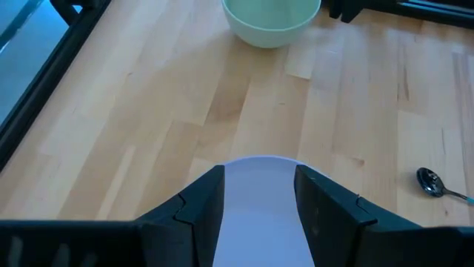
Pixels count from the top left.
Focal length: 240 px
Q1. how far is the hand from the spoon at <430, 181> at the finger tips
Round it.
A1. 13 inches

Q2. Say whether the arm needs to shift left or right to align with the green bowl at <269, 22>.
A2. Right

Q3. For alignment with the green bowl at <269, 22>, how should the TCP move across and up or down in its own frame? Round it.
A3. Right 2 inches, up 4 inches

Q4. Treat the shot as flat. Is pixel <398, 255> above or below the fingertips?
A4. Below

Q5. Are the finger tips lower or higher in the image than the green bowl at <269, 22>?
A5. Lower

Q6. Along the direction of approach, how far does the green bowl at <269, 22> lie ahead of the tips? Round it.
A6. 15 inches

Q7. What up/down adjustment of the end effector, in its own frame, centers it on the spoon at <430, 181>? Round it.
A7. Down 5 inches

